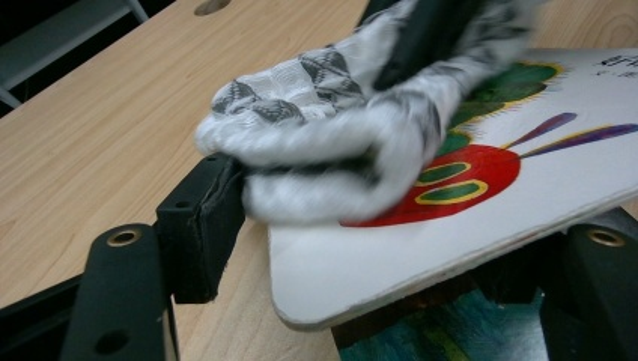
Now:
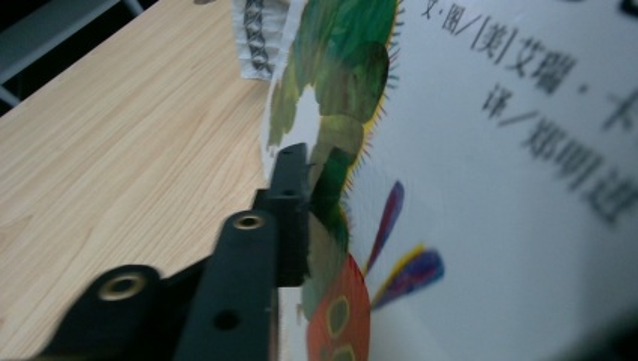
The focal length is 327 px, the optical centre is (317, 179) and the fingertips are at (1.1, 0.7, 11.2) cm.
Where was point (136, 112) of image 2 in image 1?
[128, 118]
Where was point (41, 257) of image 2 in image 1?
[20, 263]
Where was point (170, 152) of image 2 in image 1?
[158, 160]
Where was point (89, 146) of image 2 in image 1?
[80, 152]
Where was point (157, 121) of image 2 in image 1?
[148, 128]
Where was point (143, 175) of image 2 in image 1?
[130, 181]
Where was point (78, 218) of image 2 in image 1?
[62, 224]
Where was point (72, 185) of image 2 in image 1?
[59, 190]
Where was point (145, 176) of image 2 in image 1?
[132, 183]
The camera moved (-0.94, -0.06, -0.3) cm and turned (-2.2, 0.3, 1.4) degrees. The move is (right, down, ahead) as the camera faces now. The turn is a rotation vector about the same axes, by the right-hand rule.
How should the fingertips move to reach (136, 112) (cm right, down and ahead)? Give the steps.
In image 1: (128, 118)
Lens distortion: small
With the camera's turn undone = (128, 118) rotated by (2.2, -0.3, -1.4) degrees = (123, 109)
Disparity in x = 123 - 136 = -13 px
Pixels from centre = 123 - 317 = -194 px
Depth = (focal length * move right - pixels from centre * move ahead) / disparity = (327 * (-0.94) - (-194) * (-0.3)) / (-13) = (-307.38 - 58.2) / (-13) = -365.58 / (-13) = 28.1 cm
Right of the camera: about -15.7 cm
Down from the camera: about -5.9 cm
Offset = (right, down, depth) - fingertips = (-15.7, -5.9, 28.1) - (1.1, 0.7, 11.2) = (-16.8, -6.6, 16.9) cm
Between the fingers? no
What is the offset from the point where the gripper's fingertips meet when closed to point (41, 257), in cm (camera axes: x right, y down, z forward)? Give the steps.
In image 1: (20, 263)
Lens distortion: small
With the camera's turn undone = (20, 263) rotated by (2.2, -0.3, -1.4) degrees = (22, 257)
Disparity in x = 22 - 41 = -19 px
Pixels from centre = 22 - 317 = -295 px
Depth = (focal length * move right - pixels from centre * move ahead) / disparity = (327 * (-0.94) - (-295) * (-0.3)) / (-19) = (-307.38 - 88.5) / (-19) = -395.88 / (-19) = 20.8 cm
Right of the camera: about -17.8 cm
Down from the camera: about 5.0 cm
Offset = (right, down, depth) - fingertips = (-17.8, 5.0, 20.8) - (1.1, 0.7, 11.2) = (-18.9, 4.3, 9.6) cm
Between the fingers? no
